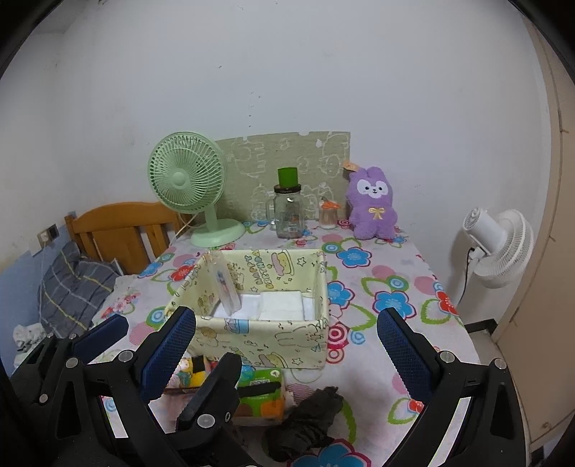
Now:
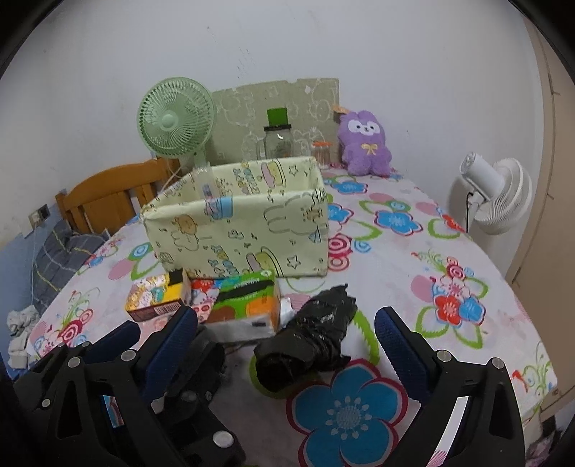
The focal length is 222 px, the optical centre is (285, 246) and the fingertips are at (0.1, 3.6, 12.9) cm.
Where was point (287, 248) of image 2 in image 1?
[293, 354]
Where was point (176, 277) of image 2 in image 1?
[199, 364]
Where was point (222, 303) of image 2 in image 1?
[241, 400]
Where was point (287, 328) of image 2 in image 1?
[290, 427]
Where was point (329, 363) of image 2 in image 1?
[318, 444]
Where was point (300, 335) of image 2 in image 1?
[298, 434]
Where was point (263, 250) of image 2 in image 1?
[273, 353]
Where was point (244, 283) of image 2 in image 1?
[258, 382]
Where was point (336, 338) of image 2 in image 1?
[324, 427]
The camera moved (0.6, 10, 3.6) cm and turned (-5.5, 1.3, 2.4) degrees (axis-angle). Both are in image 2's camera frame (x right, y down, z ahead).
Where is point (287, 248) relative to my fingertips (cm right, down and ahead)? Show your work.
In image 1: (293, 354)
Lens distortion: too large to triangulate
Estimated depth: about 21.3 cm
Right of the camera = (x - centre x) * depth / focal length = (287 - 285) * 21.3 / 222 = 0.2 cm
Down from the camera = (y - centre y) * depth / focal length = (248 - 246) * 21.3 / 222 = 0.2 cm
Offset = (right, down, depth) - fingertips = (0.2, 0.2, 21.3) - (0.1, 3.6, 12.9) = (0.1, -3.4, 8.4) cm
Would closing now pinch that exact spot? no
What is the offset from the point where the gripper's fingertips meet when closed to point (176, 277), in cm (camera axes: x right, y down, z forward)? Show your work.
In image 1: (199, 364)
Lens distortion: too large to triangulate
Estimated depth: about 21.7 cm
Right of the camera: about -11.8 cm
Down from the camera: about 3.3 cm
Offset = (right, down, depth) - fingertips = (-11.8, 3.3, 21.7) - (0.1, 3.6, 12.9) = (-11.9, -0.3, 8.8) cm
Would closing now pinch that exact spot? no
